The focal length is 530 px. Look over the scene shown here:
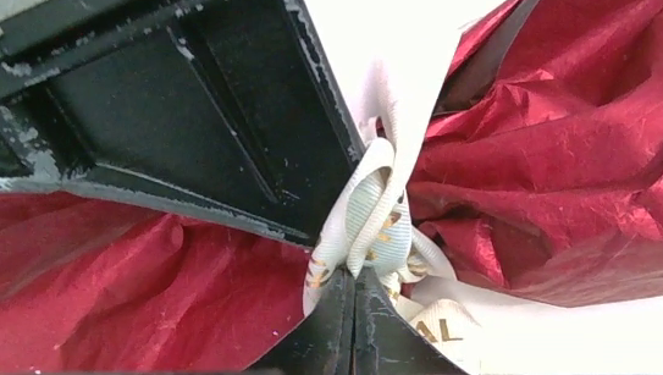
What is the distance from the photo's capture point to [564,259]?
117 mm

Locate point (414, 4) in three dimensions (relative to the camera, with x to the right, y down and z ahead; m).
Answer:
(0.032, -0.070, 0.205)

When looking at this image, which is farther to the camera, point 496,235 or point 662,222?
point 496,235

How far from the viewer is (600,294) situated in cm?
13.2

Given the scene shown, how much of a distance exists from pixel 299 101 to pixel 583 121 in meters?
0.066

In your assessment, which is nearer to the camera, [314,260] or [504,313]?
[314,260]

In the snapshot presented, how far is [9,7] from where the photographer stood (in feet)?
0.285

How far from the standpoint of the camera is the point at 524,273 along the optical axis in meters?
0.127

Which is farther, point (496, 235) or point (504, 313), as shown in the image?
point (504, 313)

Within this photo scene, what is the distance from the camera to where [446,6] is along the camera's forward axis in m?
0.198

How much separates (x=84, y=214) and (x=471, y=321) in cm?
12.8

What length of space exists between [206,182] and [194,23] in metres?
0.037

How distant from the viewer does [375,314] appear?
0.344ft

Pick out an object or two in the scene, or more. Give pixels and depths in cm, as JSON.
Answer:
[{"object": "ribbon", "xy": [369, 214], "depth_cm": 13.2}]

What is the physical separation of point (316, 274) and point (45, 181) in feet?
0.212

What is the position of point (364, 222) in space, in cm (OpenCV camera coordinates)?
(0.9, 0.9, 13.3)

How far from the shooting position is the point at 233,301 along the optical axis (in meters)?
0.163

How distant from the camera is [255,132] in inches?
4.70
